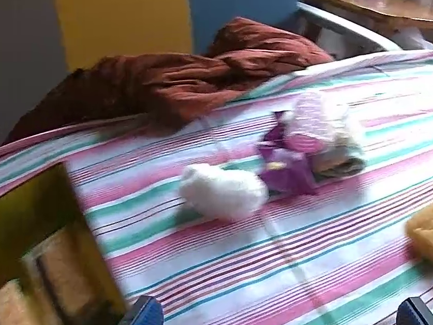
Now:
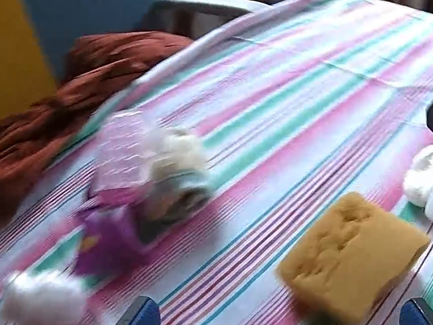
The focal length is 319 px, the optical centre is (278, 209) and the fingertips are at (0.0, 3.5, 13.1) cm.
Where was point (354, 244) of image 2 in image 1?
out of view
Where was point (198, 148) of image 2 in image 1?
[362, 135]
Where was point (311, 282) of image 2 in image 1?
[426, 233]
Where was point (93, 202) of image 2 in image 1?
[272, 143]
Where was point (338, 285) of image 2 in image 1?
out of view
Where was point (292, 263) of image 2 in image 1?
[416, 220]
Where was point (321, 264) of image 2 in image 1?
out of view
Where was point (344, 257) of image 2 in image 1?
out of view
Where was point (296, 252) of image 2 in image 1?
[422, 214]
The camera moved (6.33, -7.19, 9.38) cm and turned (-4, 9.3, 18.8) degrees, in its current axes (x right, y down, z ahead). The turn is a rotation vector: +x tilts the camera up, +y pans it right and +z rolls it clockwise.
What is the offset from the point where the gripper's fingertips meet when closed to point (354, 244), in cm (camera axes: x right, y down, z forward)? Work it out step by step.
Match in image 1: out of view, so can't triangulate
Depth ≈ 17.4 cm
Right of the camera = (x - centre x) * depth / focal length = (354 - 278) * 17.4 / 319 = 4.1 cm
Down from the camera = (y - centre y) * depth / focal length = (244 - 209) * 17.4 / 319 = 1.9 cm
Offset = (right, down, depth) - fingertips = (4.1, 1.9, 17.4) - (0.0, 3.5, 13.1) = (4.1, -1.6, 4.3) cm
Between the fingers? no
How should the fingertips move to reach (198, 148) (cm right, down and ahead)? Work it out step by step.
Match in image 1: (362, 135)
Lens distortion: too large to triangulate
Depth ≈ 23.3 cm
Right of the camera ≈ -6.1 cm
Down from the camera ≈ -4.6 cm
Offset = (right, down, depth) - fingertips = (-6.1, -4.6, 23.3) - (0.0, 3.5, 13.1) = (-6.1, -8.1, 10.2) cm
Between the fingers? no
